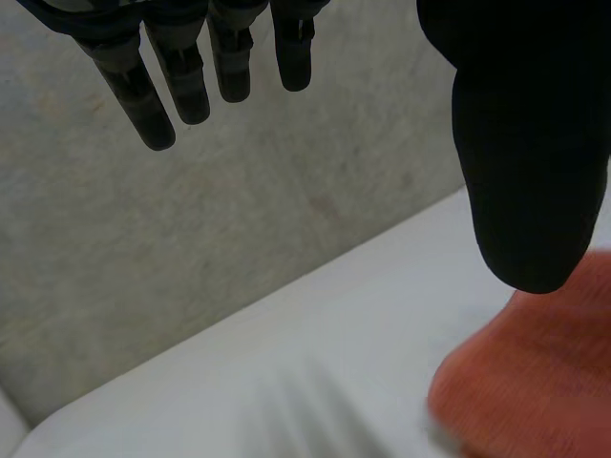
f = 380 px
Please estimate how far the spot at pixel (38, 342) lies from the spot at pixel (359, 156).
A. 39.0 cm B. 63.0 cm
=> B. 63.0 cm
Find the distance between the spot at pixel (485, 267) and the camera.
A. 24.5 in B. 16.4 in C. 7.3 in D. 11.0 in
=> B. 16.4 in
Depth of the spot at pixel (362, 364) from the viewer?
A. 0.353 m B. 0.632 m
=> A. 0.353 m
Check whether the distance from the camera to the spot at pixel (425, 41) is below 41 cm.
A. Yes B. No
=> B. No
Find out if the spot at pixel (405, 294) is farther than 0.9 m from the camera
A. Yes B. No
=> B. No
